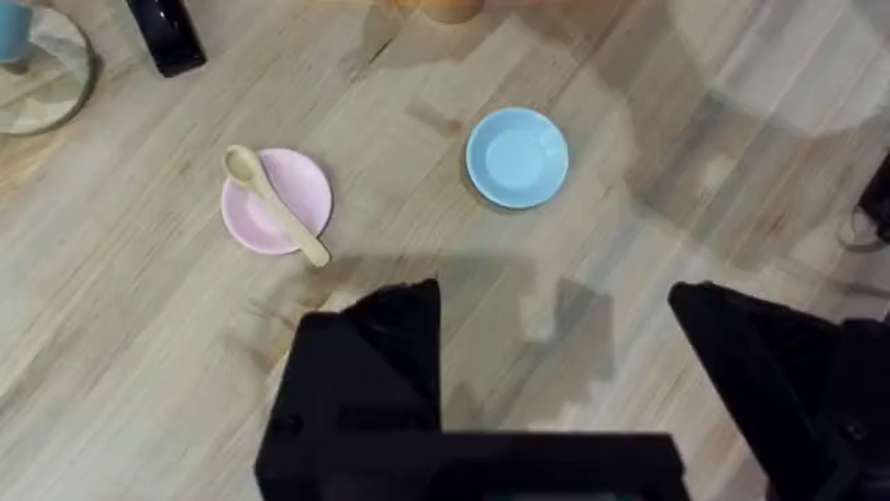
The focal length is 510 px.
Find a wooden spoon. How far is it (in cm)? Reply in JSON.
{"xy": [276, 205], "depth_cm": 37.0}
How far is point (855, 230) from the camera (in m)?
0.414
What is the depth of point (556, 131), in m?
0.391
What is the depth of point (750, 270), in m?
0.403
